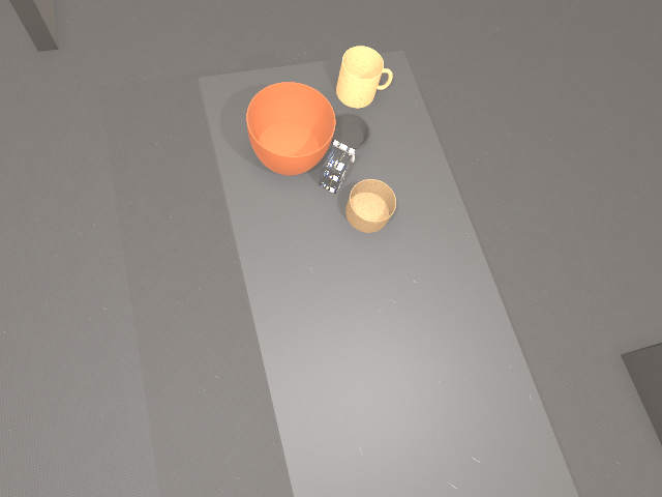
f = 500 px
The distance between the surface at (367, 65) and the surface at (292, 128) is 0.253 m.
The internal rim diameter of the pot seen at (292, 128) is 0.188 m.
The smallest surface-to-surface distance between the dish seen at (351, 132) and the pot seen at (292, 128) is 0.018 m.
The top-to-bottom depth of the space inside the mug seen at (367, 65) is 0.100 m.
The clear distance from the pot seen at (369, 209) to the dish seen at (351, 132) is 0.105 m.
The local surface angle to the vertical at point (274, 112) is 16°.
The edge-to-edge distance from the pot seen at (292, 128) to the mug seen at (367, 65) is 0.100 m.
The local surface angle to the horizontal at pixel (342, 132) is 0°.
